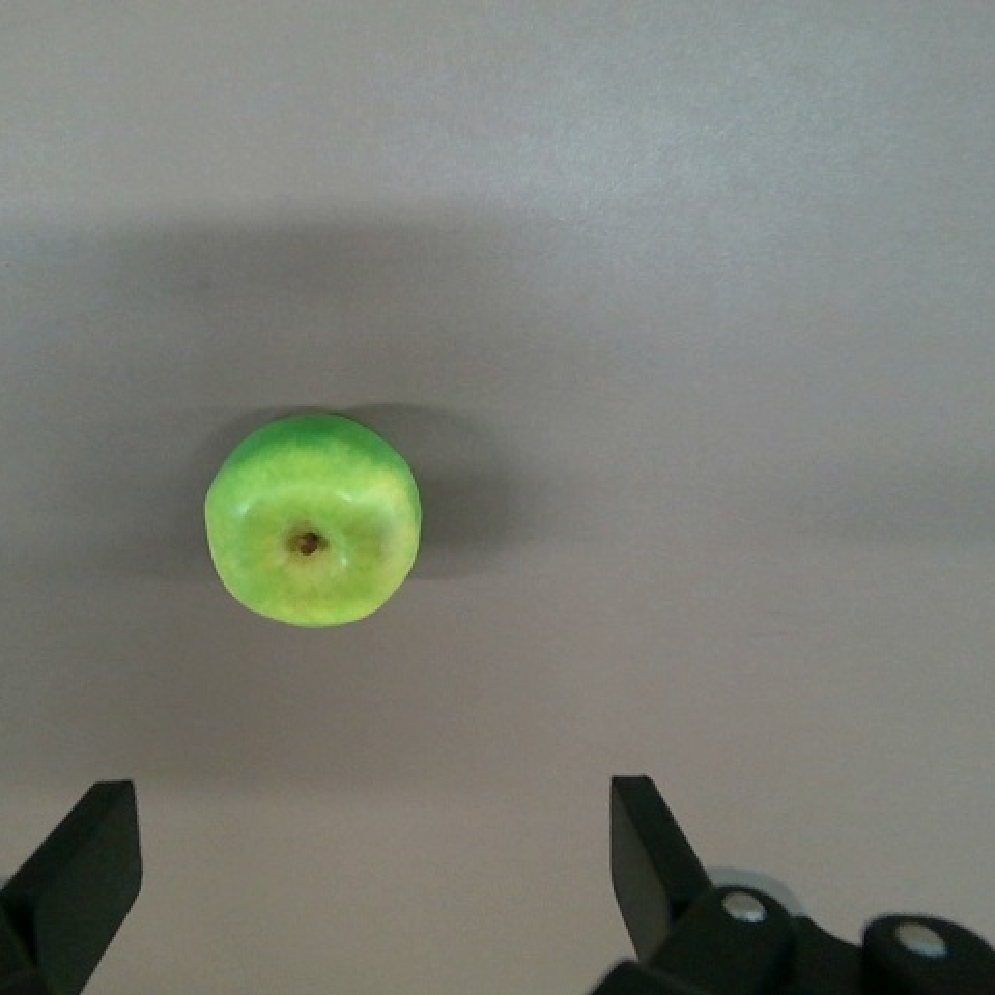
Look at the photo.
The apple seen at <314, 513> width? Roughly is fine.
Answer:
0.08 m
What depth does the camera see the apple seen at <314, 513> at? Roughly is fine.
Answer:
0.28 m
